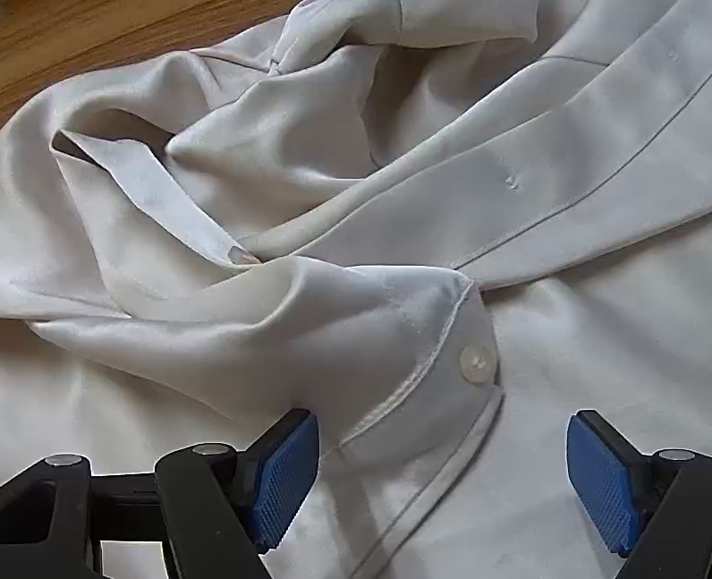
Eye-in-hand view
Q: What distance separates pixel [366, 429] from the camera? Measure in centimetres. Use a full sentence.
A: The z-distance from the camera to pixel [366, 429] is 18 centimetres.
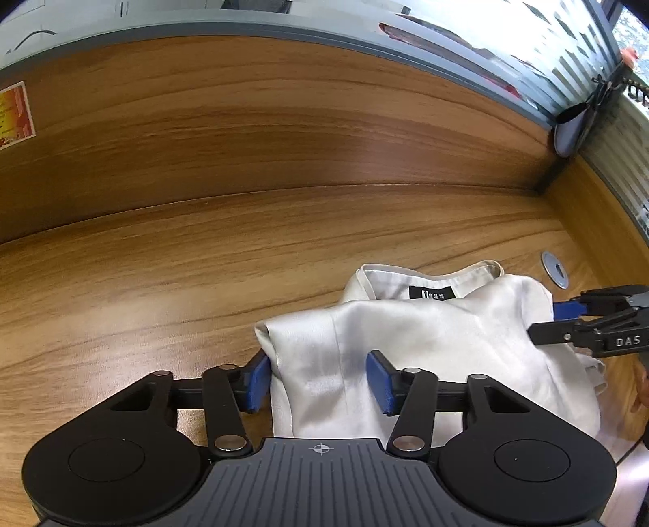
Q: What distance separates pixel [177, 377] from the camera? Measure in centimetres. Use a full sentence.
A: The z-distance from the camera to pixel [177, 377] is 14 centimetres.
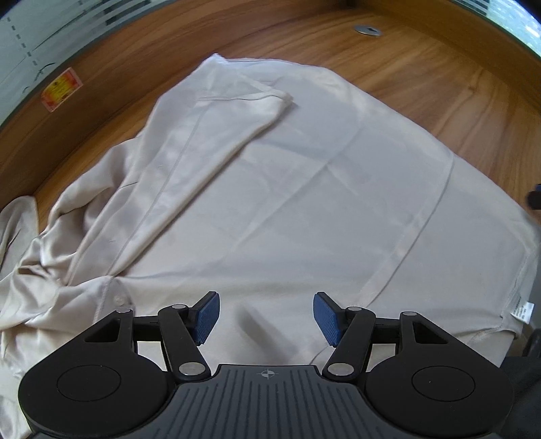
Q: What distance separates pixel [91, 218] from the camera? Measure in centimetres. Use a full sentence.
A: The z-distance from the camera to pixel [91, 218] is 22 centimetres.
